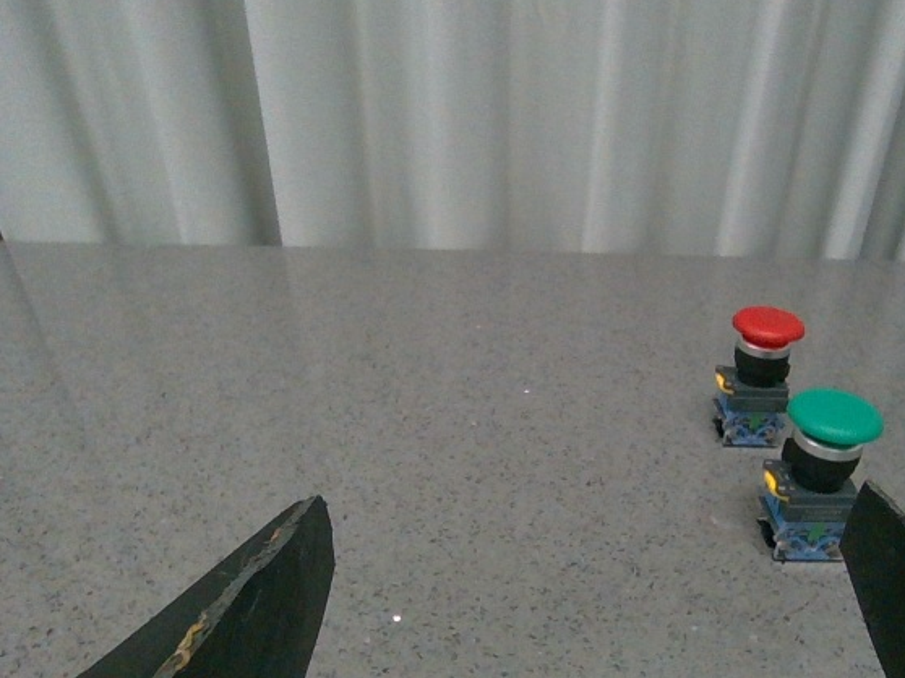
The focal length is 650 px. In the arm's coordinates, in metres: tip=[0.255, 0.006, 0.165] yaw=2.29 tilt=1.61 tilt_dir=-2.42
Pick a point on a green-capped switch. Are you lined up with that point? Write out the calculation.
Green-capped switch: at (819, 489)
Going straight down, the gripper lands: below the image
Error right in the image: about 0.122 m
Error up in the image: about 0.143 m
Image right, in the arm's axes = (cos(yaw), sin(yaw)) = (cos(2.29), sin(2.29)) = (-0.659, 0.752)
Image up, in the arm's axes = (-sin(yaw), cos(yaw)) = (-0.752, -0.659)
Move = error right * image right + error up * image up = 0.122 * (-0.659, 0.752) + 0.143 * (-0.752, -0.659) = (-0.188, -0.002) m
Target = tip + move = (0.255, 0.006) + (-0.188, -0.002) = (0.067, 0.004) m
Distance to move = sqrt((-0.188)^2 + (-0.002)^2) = 0.188 m
Lined up (within 0.02 m)? 0.188 >= 0.02, so no
